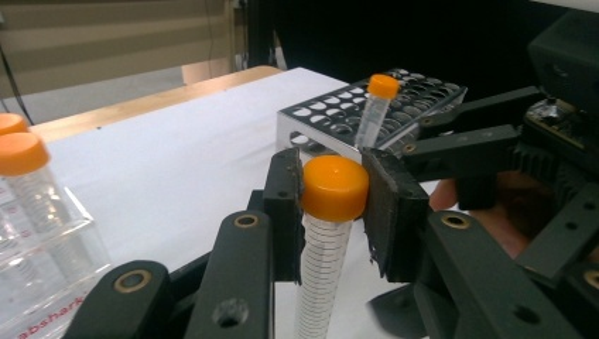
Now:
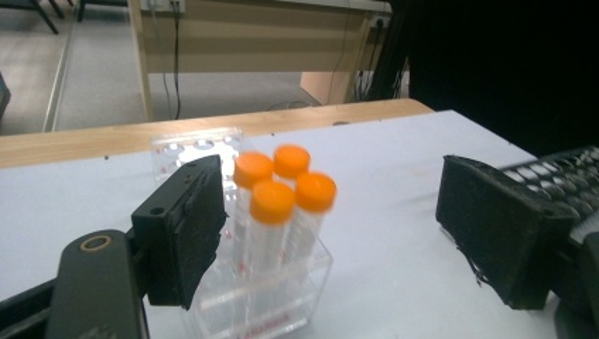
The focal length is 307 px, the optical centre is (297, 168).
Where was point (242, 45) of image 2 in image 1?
[95, 50]
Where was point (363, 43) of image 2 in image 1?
[232, 25]
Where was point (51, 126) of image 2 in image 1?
out of view
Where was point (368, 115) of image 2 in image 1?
[217, 88]
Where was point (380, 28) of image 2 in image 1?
[244, 8]
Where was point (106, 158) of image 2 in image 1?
out of view
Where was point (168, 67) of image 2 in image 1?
[5, 91]
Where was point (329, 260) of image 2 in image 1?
[90, 223]
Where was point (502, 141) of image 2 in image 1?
[342, 85]
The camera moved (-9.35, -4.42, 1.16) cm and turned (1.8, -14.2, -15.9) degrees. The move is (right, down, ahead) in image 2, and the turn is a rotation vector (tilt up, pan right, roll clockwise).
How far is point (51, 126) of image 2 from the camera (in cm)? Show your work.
Same point in image 1: out of view, so can't triangulate
Depth ≈ 148.7 cm
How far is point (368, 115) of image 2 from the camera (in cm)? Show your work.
Same point in image 1: (217, 88)
Lens distortion: small
Corrected for the turn = (217, 88) rotated by (-1.8, 14.2, 15.9) degrees = (317, 92)
Disparity in x = 317 − 368 = -51 px
Pixels from centre = 317 − 297 = 20 px
Depth = (focal length × move right − pixels from centre × move ahead) ÷ disparity = (307 × (-9.35) − 20 × 1.16) ÷ (-51) = (-2870.45 − 23.2) ÷ (-51) = -2893.65 ÷ (-51) = 56.7 cm
